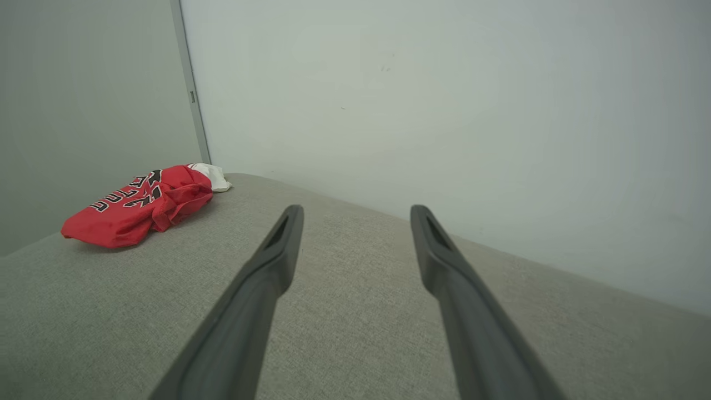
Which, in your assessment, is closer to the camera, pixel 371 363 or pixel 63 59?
pixel 371 363

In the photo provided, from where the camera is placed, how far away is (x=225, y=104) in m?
0.886

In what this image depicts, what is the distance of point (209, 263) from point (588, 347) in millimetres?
452

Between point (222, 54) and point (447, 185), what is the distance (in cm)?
76.7

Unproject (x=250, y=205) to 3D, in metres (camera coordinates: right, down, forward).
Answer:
(-0.200, 0.016, 0.515)

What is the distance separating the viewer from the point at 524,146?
0.496 meters

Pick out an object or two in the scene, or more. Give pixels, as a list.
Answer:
- garment (141,205)

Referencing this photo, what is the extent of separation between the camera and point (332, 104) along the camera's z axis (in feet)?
2.217

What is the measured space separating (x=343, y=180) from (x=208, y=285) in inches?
18.36

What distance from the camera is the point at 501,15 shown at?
0.446 m

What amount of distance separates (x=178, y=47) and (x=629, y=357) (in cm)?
121.6

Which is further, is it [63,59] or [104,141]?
[104,141]

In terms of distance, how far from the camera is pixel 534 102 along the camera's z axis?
1.523 ft

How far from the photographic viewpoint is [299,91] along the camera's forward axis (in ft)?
2.342

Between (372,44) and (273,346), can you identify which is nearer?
(273,346)

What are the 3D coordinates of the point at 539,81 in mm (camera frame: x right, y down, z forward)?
(312, -196, 451)

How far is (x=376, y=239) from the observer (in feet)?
1.399

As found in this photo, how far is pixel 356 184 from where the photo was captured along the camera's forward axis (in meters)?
0.723
